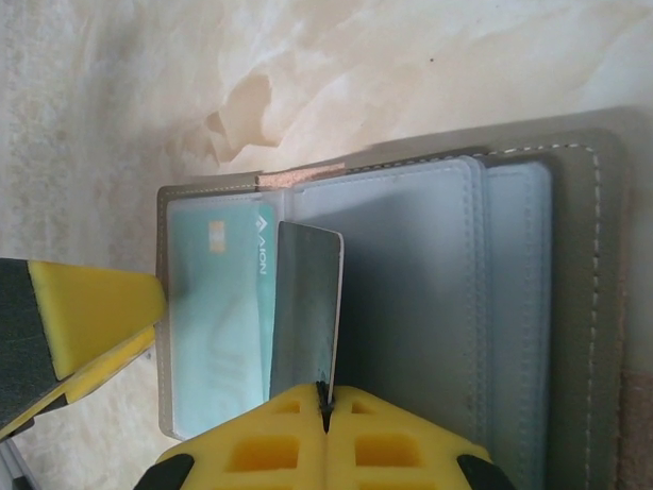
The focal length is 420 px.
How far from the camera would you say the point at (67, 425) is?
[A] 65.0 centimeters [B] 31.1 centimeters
[B] 31.1 centimeters

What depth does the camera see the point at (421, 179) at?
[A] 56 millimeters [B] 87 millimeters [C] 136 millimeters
[B] 87 millimeters

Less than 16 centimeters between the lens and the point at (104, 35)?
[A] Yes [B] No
[B] No

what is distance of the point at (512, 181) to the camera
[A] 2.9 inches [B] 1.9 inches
[A] 2.9 inches

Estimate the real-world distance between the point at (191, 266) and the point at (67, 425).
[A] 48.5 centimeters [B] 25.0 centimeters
[B] 25.0 centimeters

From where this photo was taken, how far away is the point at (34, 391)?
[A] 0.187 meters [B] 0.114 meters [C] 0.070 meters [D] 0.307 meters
[B] 0.114 meters

